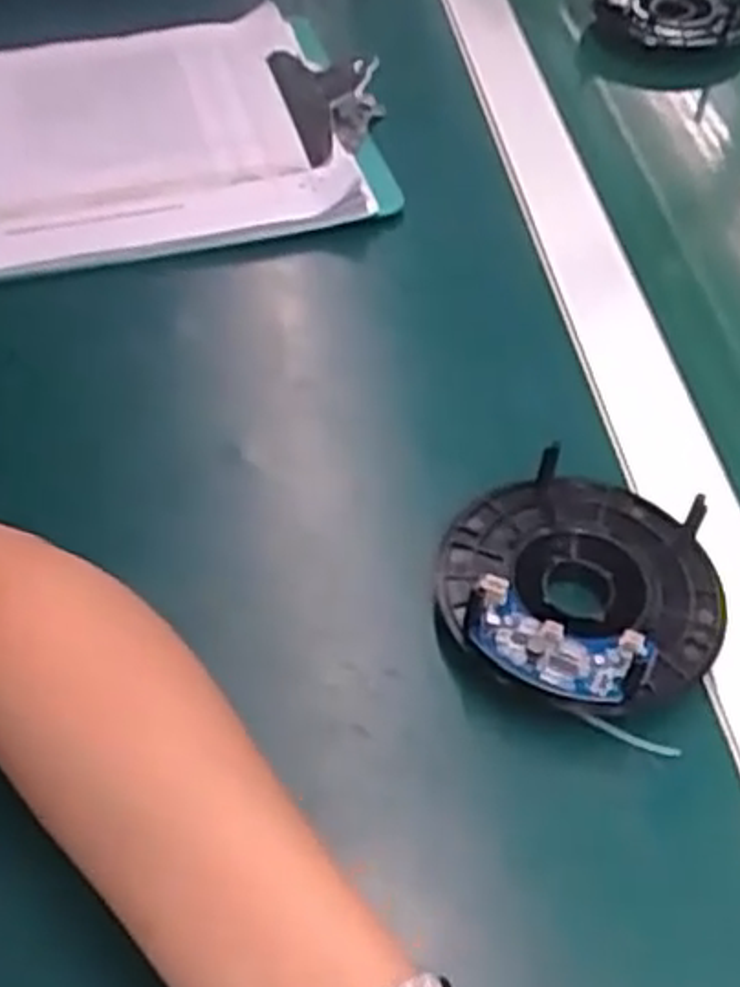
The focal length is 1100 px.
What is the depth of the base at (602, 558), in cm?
40.2
